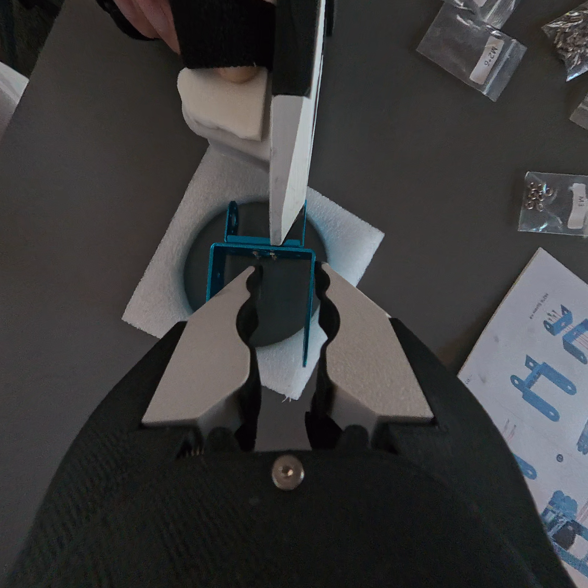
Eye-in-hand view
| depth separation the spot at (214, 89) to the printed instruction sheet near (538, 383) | 0.078 m. |
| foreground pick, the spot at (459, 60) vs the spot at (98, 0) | The spot at (98, 0). |
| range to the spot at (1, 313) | 0.159 m. |
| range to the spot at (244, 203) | 0.165 m. |
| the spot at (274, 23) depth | 0.095 m. |
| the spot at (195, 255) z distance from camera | 0.164 m. |
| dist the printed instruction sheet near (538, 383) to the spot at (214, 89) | 0.263 m. |
